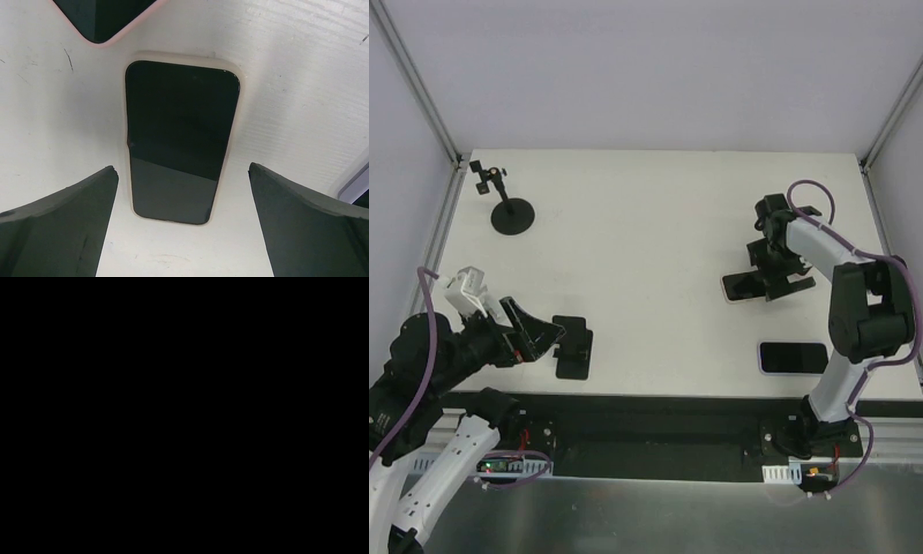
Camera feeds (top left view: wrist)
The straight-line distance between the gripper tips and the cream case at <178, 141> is 2.6cm.
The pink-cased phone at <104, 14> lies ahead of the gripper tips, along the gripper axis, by 4.7cm.
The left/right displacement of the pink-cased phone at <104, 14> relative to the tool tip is 4.2cm left.
